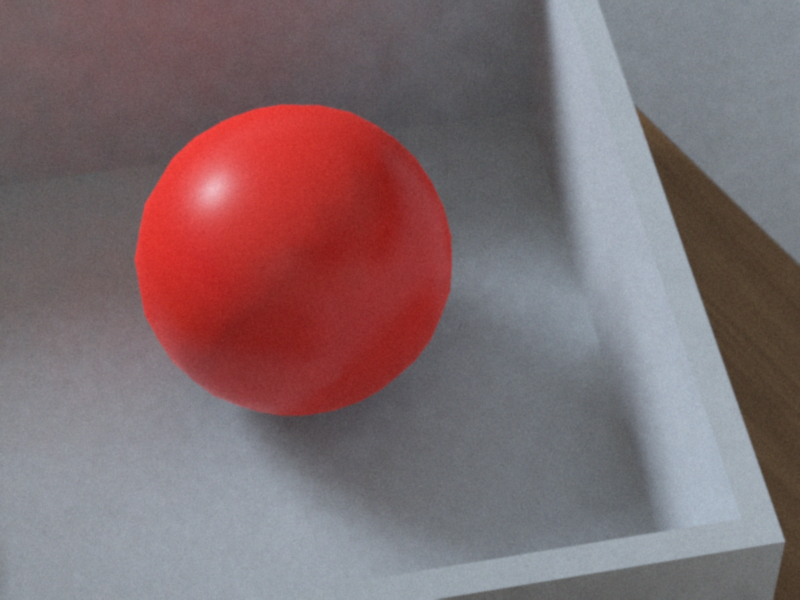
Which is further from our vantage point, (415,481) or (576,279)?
(576,279)

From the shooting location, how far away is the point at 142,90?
63.9cm

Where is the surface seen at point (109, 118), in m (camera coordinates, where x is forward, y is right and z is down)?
(0.644, -0.076, -0.047)

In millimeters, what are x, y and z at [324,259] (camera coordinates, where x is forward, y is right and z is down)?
(554, -17, -9)

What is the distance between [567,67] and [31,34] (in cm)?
13.4

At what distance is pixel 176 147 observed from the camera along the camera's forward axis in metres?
0.657

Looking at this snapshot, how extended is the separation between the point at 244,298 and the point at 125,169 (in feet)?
0.381

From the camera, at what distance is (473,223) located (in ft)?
2.123

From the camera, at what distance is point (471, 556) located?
1.908 ft

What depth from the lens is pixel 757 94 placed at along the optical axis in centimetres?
176.0

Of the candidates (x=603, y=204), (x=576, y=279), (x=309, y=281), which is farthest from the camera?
(x=576, y=279)

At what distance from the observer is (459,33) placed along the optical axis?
0.645 metres

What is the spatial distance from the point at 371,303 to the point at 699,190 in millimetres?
134

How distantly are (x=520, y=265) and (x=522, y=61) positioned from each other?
5.8 cm

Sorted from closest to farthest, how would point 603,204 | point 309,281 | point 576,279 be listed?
point 309,281, point 603,204, point 576,279

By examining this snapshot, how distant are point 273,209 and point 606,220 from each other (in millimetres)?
86

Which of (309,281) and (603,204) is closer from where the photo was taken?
(309,281)

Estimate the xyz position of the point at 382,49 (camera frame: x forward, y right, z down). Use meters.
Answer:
(0.644, -0.005, -0.065)

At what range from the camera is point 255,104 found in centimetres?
65.1

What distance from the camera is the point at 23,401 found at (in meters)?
0.611

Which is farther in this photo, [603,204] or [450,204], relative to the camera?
[450,204]

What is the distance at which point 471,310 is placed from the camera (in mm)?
629

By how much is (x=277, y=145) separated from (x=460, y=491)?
9.7cm
